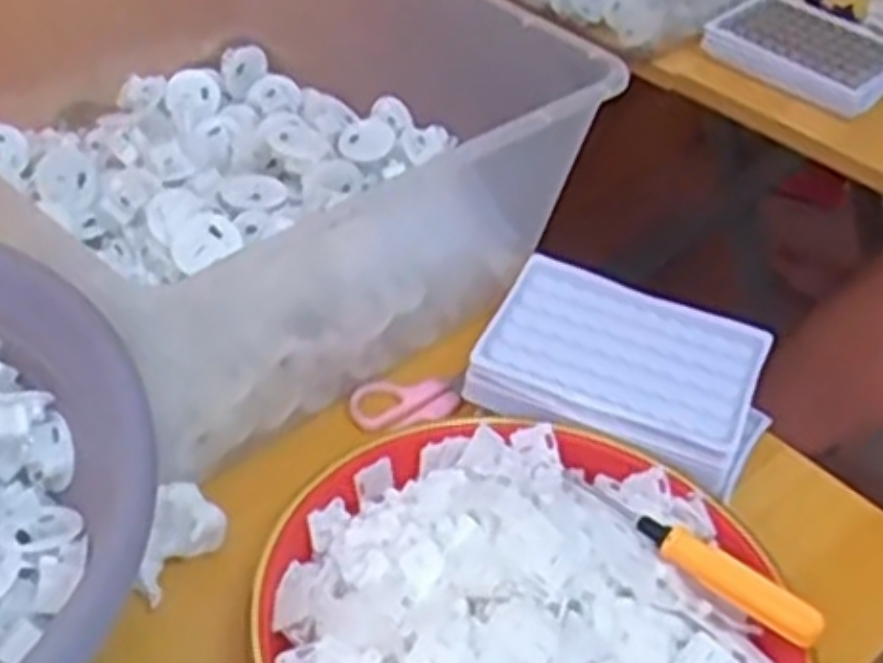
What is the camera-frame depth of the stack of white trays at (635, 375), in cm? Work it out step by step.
Edge pixels: (490, 321), (766, 426)
Real size across the line of sight ≈ 14.9 cm
Size in the image = sqrt((766 - 490)^2 + (426 - 321)^2) = 295 px
Focal length ≈ 1190 px
Depth = focal length * real size / size in the image = 1190 * 14.9 / 295 = 60.1 cm
